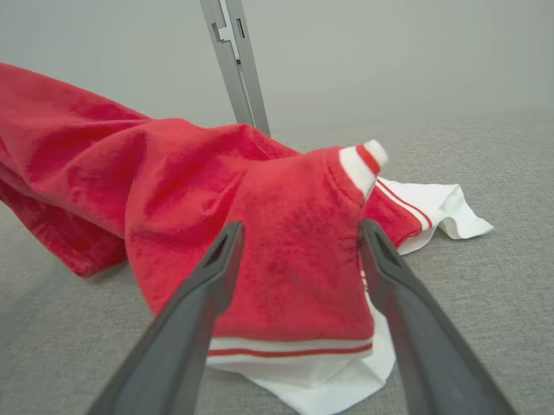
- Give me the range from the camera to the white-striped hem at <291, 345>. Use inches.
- Approximately 5.3 in.
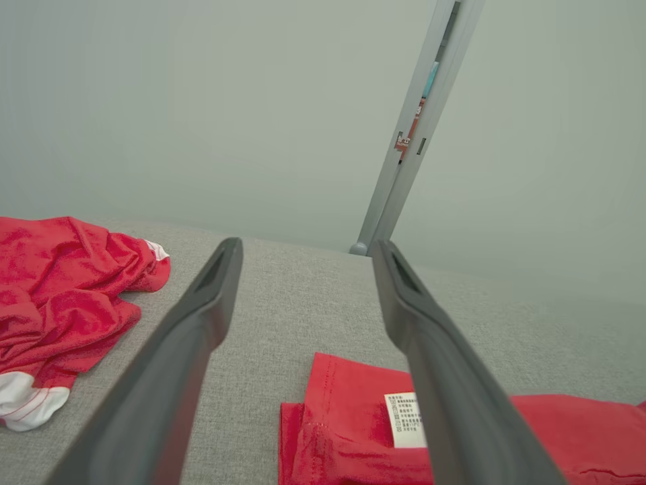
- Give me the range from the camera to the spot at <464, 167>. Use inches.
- Approximately 27.7 in.
